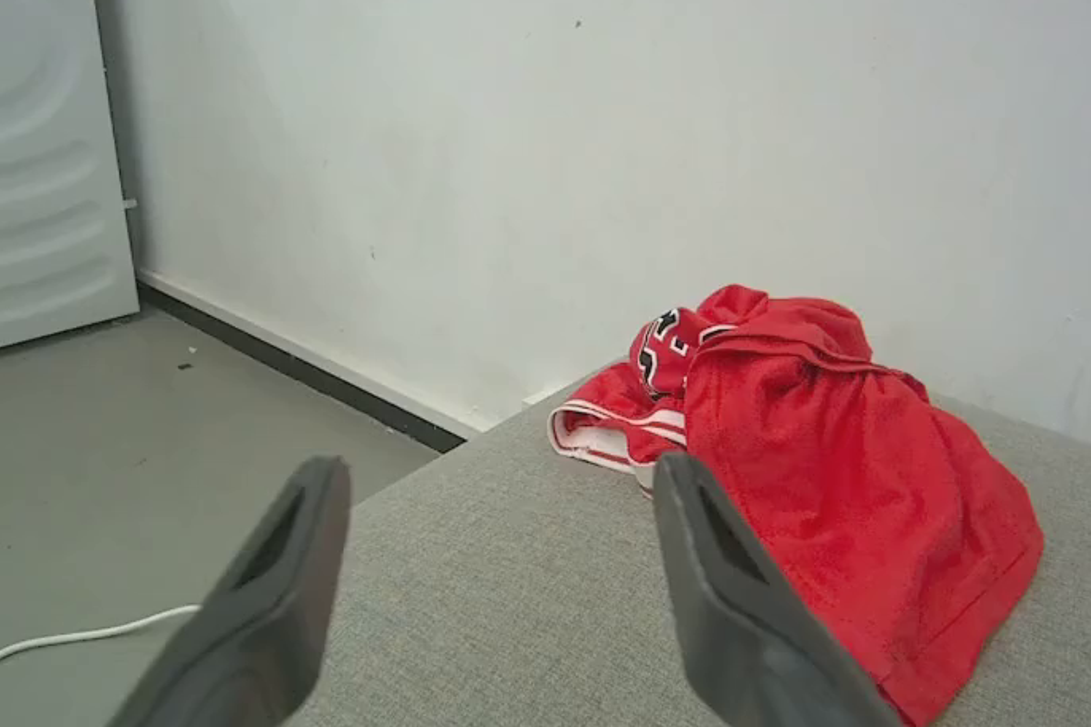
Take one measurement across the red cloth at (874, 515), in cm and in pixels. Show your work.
Physical size ≈ 21.7 cm
Opposite edges: (641, 331), (1004, 618)
Apparent size = sqrt((1004 - 641)^2 + (618 - 331)^2) = 463 px
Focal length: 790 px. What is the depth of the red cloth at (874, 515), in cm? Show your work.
Depth = focal length * physical size / apparent size = 790 * 21.7 / 463 = 37.0 cm
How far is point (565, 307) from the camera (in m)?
0.921
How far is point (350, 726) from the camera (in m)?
0.287
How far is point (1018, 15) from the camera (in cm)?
56.3
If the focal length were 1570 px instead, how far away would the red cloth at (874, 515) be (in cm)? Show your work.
Depth = focal length * physical size / apparent size = 1570 * 21.7 / 463 = 73.6 cm
